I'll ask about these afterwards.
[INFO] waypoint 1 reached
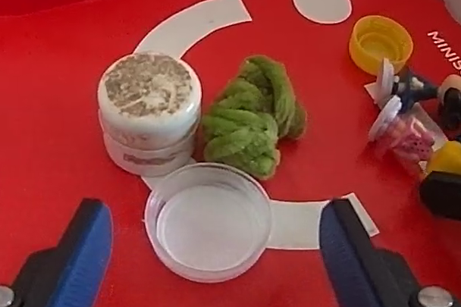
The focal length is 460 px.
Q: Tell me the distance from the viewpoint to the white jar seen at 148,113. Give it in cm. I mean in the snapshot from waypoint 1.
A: ~14.5 cm
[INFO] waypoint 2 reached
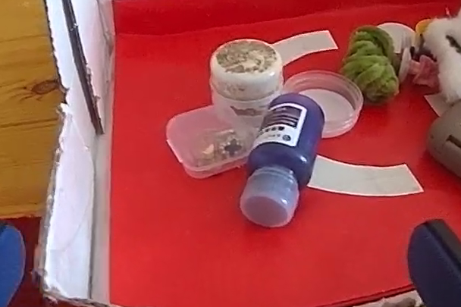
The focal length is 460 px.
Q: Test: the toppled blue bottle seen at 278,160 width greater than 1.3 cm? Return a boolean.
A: True
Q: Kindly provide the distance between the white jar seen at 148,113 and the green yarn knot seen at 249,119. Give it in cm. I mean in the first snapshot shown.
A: ~3.4 cm
